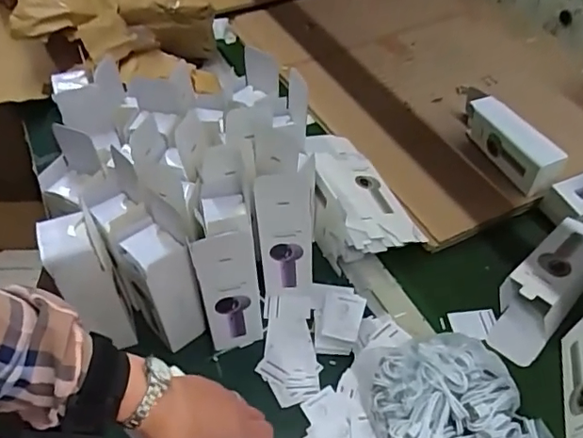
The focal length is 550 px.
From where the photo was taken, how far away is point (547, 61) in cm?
108.2

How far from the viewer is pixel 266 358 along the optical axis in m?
0.730

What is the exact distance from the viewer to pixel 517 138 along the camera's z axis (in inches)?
35.97

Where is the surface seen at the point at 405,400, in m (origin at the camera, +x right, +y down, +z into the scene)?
(0.128, 0.204, 0.613)

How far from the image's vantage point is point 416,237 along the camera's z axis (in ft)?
2.773

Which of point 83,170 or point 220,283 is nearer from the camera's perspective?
point 220,283

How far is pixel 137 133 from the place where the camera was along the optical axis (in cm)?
76.5

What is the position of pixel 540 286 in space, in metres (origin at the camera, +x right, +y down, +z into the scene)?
(0.338, 0.092, 0.747)

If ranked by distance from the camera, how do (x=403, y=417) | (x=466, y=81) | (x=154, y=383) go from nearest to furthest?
(x=154, y=383) < (x=403, y=417) < (x=466, y=81)

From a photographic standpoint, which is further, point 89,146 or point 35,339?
point 89,146

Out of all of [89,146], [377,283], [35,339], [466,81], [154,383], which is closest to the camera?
[35,339]

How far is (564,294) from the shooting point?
74.8cm

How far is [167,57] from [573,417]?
3.040ft

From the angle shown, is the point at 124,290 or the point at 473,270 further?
the point at 473,270

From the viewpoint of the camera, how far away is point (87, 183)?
29.83 inches

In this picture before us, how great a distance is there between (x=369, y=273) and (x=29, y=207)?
0.872 m

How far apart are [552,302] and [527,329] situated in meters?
0.050

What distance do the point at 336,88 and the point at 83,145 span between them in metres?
0.693

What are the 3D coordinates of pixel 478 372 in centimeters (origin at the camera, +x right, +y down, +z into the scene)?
(22.6, 18.5, 66.1)

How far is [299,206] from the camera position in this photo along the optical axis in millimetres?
672

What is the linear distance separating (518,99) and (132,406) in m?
1.019

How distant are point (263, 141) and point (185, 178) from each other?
11.8 cm

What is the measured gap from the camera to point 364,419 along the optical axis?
2.159 feet
